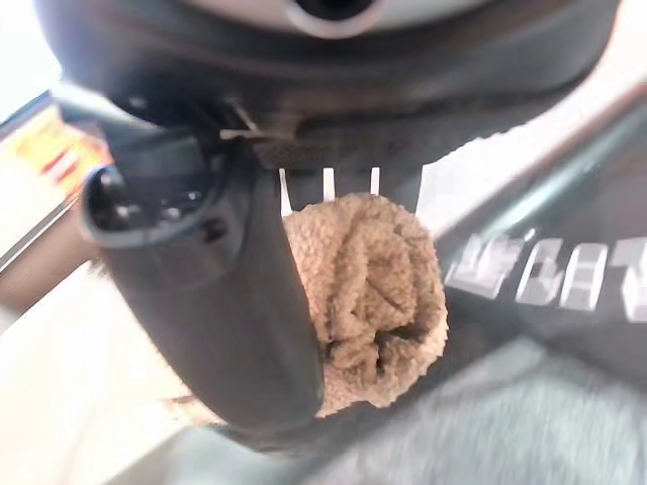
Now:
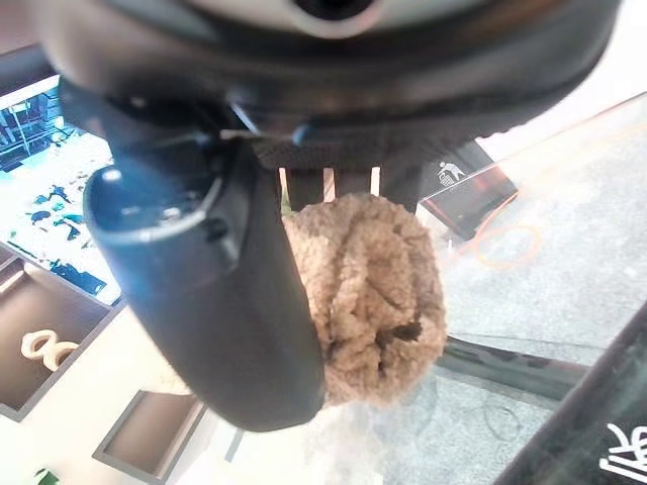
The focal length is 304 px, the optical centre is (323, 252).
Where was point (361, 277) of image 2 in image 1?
moved
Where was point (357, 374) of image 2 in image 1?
moved
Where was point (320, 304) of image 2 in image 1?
moved
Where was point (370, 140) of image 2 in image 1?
on the gripper
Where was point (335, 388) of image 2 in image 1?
moved
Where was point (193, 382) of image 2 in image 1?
on the gripper
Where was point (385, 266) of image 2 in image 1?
moved
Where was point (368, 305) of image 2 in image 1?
moved
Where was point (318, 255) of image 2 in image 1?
moved
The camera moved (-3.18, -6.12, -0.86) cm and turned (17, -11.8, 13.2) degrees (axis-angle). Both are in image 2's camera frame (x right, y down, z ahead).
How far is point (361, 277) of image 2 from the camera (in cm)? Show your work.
Match in image 1: it moved, so can't triangulate
Estimated depth ≈ 8.3 cm
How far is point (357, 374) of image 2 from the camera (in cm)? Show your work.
Match in image 1: it moved, so can't triangulate
Estimated depth ≈ 8.4 cm
